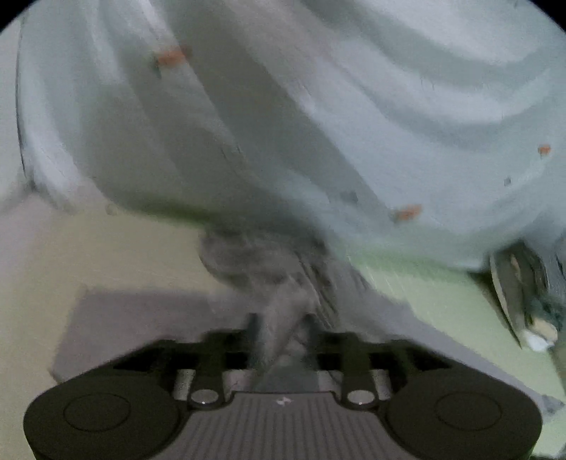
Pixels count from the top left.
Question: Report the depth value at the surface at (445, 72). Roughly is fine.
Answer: 29 centimeters.

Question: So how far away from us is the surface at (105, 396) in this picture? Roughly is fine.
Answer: 5 centimeters.

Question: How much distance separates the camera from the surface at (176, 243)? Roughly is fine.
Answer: 42 centimeters.

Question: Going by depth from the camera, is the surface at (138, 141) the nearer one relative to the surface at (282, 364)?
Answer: No.

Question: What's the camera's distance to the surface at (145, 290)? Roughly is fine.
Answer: 32 centimeters.

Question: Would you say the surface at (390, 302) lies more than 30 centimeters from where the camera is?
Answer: Yes.

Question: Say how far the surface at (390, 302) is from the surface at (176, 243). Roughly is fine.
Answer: 37 centimeters.

